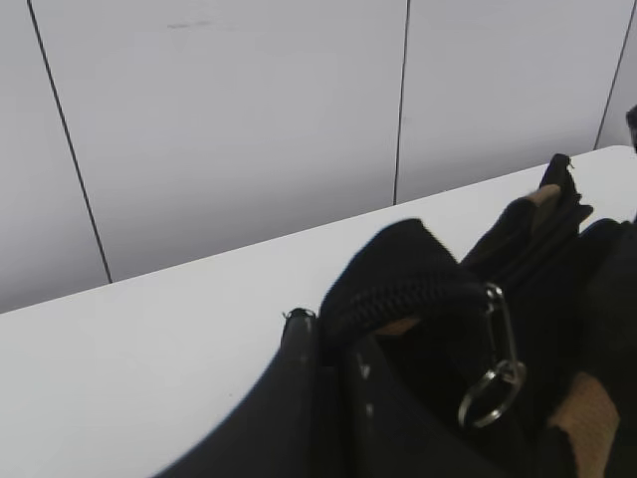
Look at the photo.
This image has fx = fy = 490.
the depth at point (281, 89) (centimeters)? About 55.0cm
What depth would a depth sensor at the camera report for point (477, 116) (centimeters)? About 69.0cm
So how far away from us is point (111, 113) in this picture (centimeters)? About 48.8cm
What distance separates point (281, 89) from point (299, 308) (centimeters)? About 25.5cm
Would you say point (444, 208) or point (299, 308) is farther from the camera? Point (444, 208)
